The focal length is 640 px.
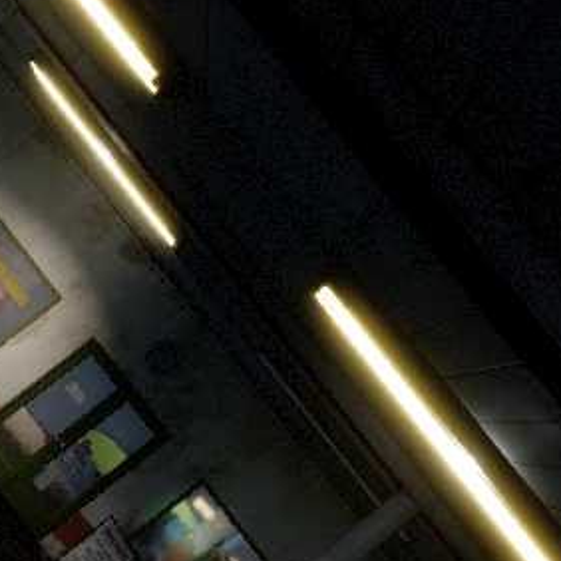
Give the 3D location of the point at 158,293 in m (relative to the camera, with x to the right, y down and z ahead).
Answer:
(-1.90, 0.24, 9.75)

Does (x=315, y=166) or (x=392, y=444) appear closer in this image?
(x=315, y=166)

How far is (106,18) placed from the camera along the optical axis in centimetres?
428

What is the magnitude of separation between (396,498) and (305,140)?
12.2ft

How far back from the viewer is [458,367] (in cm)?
364

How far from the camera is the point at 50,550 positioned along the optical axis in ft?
28.5

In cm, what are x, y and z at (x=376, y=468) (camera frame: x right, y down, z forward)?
(113, 223, 739)

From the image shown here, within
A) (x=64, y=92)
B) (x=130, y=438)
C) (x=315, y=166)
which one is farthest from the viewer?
(x=130, y=438)

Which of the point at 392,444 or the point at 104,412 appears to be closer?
the point at 392,444

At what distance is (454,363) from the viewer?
144 inches

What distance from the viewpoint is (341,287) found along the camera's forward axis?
13.3 ft

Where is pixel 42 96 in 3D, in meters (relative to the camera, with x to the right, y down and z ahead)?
(-3.67, -2.76, 9.98)

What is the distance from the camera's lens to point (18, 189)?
386 inches

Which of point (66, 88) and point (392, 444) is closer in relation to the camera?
point (392, 444)

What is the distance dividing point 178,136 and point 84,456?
5.73 metres

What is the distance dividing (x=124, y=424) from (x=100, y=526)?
5.13 feet

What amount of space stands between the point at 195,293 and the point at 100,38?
465cm

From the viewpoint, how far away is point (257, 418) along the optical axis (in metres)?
9.54

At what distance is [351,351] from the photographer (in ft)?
17.1

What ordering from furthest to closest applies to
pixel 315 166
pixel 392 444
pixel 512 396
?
pixel 392 444 > pixel 315 166 > pixel 512 396

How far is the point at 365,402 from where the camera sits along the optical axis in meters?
5.88

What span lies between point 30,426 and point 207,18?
745 centimetres

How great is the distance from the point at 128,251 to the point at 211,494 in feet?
12.9
